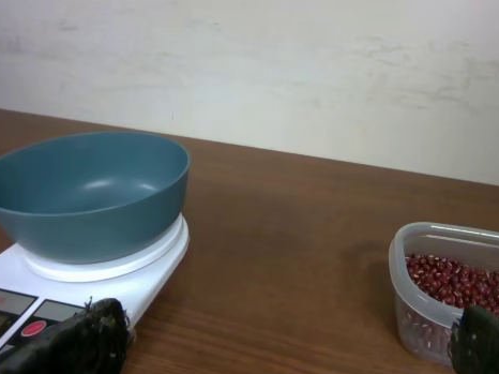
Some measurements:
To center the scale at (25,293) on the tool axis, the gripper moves 22.1 centimeters left and 12.1 centimeters down.
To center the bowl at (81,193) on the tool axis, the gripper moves 23.0 centimeters left and 8.4 centimeters down.
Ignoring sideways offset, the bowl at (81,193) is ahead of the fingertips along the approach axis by 26.3 centimeters.
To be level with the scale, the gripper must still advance 14.8 centimeters.
